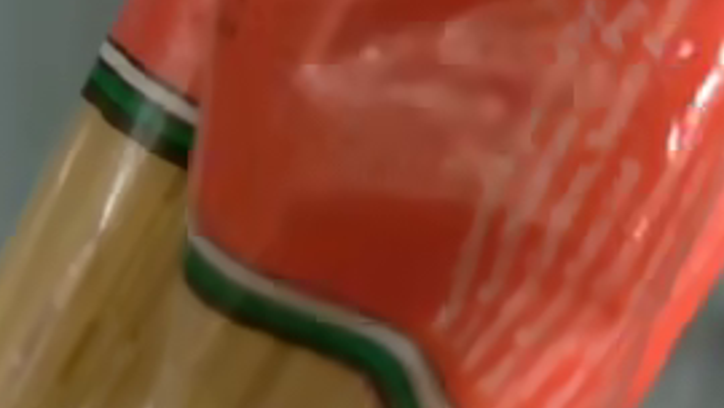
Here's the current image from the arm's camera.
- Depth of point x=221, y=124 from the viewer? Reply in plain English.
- Estimated at 0.084 meters.
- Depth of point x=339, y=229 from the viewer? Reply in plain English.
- Estimated at 0.081 meters.
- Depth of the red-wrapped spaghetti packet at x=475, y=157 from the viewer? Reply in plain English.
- Estimated at 0.078 meters.
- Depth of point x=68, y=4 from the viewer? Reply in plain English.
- Estimated at 0.125 meters.
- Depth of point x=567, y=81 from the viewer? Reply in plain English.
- Estimated at 0.076 meters.
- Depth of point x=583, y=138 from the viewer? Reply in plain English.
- Estimated at 0.076 meters.
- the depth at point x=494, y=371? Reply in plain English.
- Depth: 0.078 meters.
